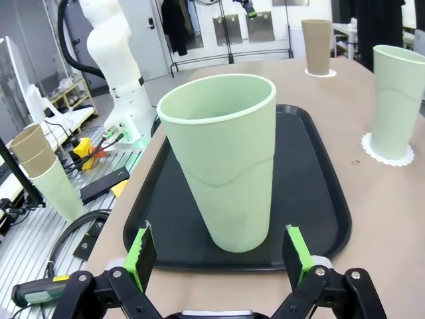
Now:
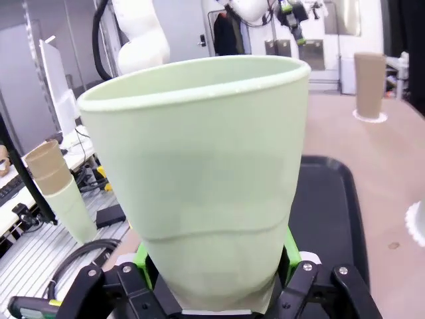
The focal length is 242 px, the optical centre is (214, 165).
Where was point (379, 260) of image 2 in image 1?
[343, 174]
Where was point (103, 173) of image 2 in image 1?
[80, 154]
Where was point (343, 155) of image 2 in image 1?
[300, 103]
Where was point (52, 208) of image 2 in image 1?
[39, 191]
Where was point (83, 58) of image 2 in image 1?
[35, 55]
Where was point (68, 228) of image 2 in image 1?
[57, 208]
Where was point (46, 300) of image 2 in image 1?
[49, 279]
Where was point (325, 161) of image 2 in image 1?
[284, 108]
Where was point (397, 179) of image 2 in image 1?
[349, 117]
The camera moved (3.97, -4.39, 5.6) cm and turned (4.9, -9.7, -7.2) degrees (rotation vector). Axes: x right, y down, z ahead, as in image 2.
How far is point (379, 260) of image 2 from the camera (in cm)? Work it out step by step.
Match in image 1: (343, 174)
Lens distortion: too large to triangulate
Estimated depth ≈ 21.1 cm
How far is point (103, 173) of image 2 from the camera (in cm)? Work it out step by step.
Match in image 1: (80, 154)
Lens distortion: too large to triangulate
Estimated depth ≈ 68.0 cm
